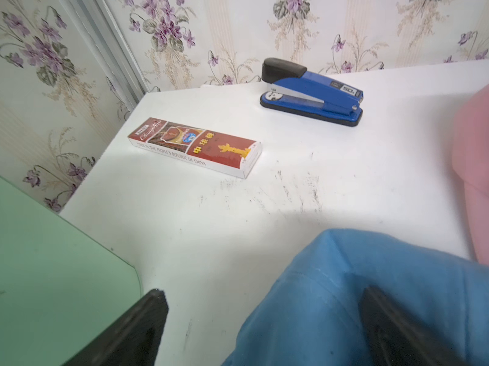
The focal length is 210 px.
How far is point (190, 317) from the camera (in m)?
0.160
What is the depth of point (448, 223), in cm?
18.3
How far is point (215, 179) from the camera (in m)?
0.248
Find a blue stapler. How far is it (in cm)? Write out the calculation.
Location: (303, 93)
Edges: (264, 81), (359, 103)
Apparent size = sqrt((359 - 264)^2 + (103 - 81)^2) = 98 px
Actual size: about 13.7 cm
Distance = focal length * actual size / apparent size = 210 * 13.7 / 98 = 29.4 cm
